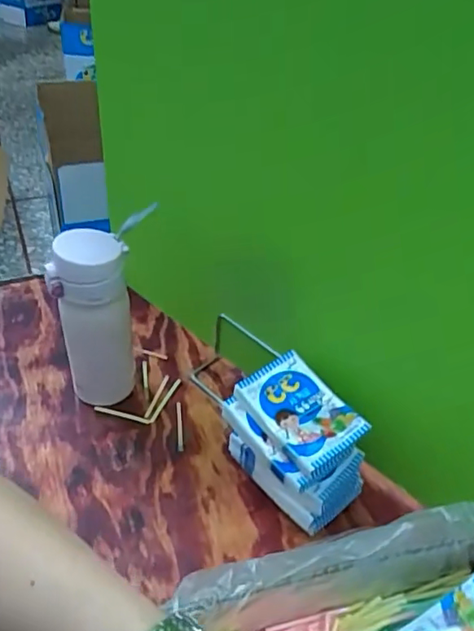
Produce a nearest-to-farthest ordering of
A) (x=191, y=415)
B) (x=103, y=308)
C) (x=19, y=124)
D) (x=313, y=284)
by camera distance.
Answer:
(x=103, y=308)
(x=191, y=415)
(x=313, y=284)
(x=19, y=124)

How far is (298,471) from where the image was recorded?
1.527ft

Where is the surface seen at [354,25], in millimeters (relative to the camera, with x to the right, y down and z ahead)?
(62, -154, 298)

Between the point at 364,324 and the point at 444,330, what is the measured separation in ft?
0.371

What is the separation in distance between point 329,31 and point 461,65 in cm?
18.8

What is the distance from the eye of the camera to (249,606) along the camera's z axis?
13.09 inches

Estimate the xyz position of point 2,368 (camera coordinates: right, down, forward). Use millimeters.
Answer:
(-275, 62, 645)

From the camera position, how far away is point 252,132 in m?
0.406

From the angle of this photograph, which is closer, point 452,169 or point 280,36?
point 280,36

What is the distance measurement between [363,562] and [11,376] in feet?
1.491

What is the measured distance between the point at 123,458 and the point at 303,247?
30.0 cm

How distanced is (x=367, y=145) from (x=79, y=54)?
2.029 m

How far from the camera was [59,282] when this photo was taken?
500 millimetres

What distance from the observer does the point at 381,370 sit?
32.72 inches

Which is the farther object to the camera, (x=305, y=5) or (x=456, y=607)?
(x=456, y=607)

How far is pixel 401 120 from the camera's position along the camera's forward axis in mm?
458

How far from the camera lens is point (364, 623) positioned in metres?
0.392

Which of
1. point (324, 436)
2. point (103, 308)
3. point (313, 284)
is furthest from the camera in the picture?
point (313, 284)

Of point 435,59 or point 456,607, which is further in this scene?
point 435,59

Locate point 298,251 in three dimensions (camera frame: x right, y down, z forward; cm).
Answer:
(7.0, -7.3, 62.9)

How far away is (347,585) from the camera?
13.94 inches

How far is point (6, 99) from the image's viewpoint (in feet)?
8.387

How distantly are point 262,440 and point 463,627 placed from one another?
0.675 feet
